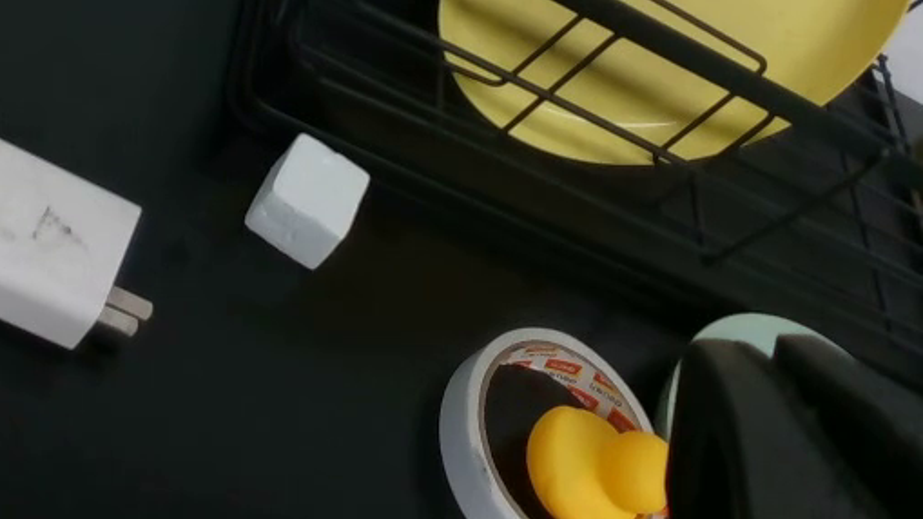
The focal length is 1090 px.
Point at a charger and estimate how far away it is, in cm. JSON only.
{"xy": [29, 249], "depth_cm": 34.7}
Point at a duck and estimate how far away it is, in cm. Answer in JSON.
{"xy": [599, 476], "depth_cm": 41.0}
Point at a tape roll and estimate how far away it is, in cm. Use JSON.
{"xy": [550, 352], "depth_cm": 44.8}
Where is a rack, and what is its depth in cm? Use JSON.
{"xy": [711, 231], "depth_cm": 56.8}
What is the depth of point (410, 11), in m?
0.54
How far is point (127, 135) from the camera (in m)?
0.43
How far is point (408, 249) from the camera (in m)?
0.47
